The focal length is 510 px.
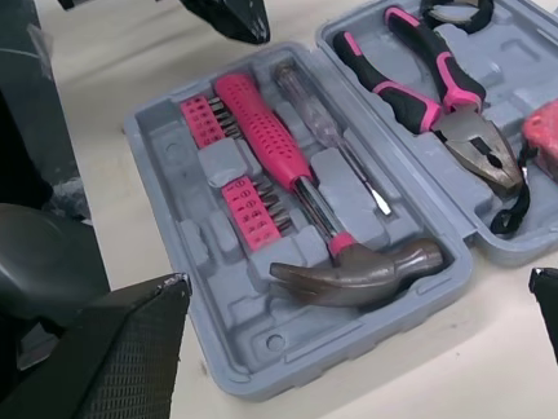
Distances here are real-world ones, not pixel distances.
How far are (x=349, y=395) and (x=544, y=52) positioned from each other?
0.22 meters

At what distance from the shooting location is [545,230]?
0.21 meters

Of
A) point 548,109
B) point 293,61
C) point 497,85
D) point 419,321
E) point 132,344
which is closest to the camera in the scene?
point 132,344

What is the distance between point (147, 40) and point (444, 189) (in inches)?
10.64

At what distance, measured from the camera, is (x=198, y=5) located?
0.23m

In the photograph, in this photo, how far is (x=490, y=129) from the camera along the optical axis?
0.25 m

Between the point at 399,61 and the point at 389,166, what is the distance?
0.299 feet

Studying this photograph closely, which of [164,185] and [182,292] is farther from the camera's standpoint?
[164,185]

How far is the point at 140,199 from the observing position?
299 mm

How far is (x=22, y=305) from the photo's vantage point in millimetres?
382

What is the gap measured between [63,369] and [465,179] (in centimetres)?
21.1

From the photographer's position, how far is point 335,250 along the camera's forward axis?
0.22 meters

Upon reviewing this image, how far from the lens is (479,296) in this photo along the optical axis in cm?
21.6

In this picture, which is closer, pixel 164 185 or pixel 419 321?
pixel 419 321

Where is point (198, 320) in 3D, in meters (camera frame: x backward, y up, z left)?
(-0.225, -0.049, 0.036)

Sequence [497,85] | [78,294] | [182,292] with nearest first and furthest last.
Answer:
[182,292] < [497,85] < [78,294]

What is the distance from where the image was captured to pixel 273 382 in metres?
0.20

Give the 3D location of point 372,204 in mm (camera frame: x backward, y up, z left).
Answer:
(-243, 2, -45)

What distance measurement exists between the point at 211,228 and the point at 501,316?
144 mm

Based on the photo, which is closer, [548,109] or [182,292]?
[182,292]

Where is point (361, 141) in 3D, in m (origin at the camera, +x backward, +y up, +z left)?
(-0.269, 0.036, -0.043)

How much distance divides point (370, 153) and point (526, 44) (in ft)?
0.39

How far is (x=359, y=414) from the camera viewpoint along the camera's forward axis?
197 mm
